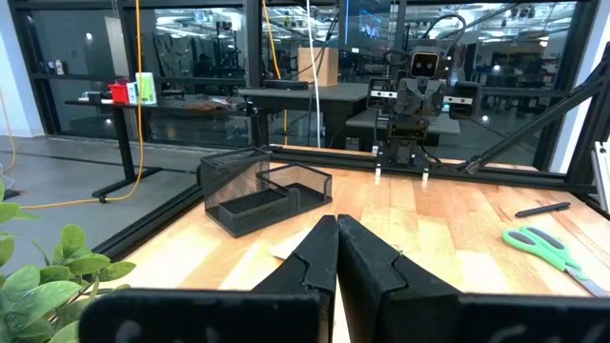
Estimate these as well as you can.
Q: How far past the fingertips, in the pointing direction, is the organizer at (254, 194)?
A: 15.6 in ahead.
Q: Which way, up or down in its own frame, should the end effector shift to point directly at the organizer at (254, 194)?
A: Move down.
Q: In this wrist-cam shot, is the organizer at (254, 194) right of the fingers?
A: no
